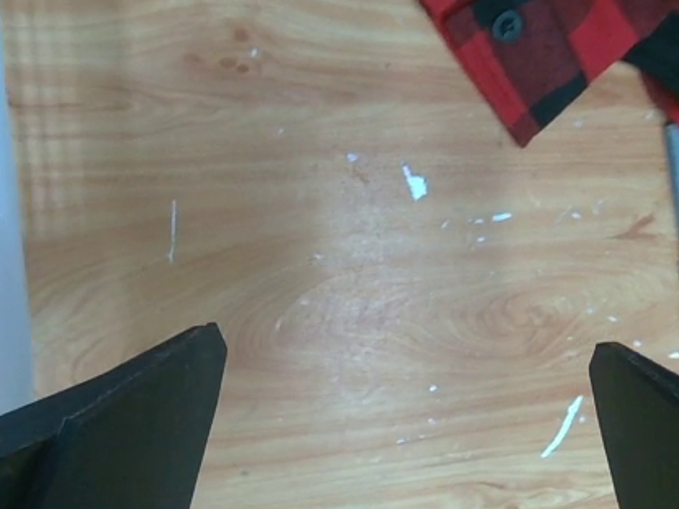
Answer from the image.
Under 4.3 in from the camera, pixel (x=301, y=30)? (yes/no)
No.
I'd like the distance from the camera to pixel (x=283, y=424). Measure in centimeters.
25.4 cm.
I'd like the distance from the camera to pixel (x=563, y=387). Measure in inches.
11.3 in.
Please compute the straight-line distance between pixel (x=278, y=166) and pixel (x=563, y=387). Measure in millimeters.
165 mm.
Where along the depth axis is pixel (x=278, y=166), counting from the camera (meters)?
0.241 m.
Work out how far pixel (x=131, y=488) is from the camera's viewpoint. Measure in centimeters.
10.6 cm.
